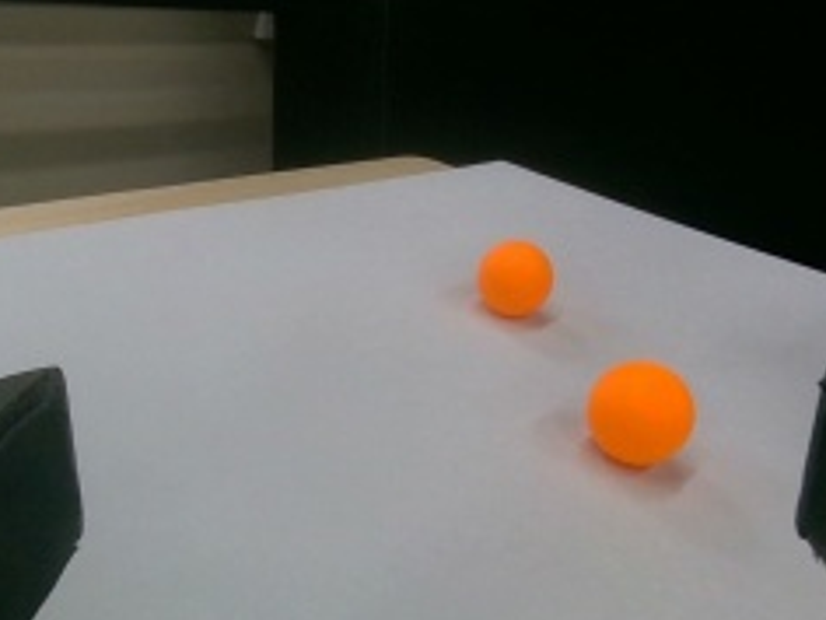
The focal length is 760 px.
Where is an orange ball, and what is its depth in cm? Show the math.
Pixel: (642, 404)
Endpoints: (603, 450), (677, 375)
Size in pixels = sqrt((677 - 603)^2 + (450 - 375)^2) = 105 px
Actual size: about 3.9 cm
Distance from the camera = focal length * actual size / size in pixels = 760 * 3.9 / 105 = 28.2 cm
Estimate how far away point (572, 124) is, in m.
1.080
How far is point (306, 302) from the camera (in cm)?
39.2
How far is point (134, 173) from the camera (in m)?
1.690
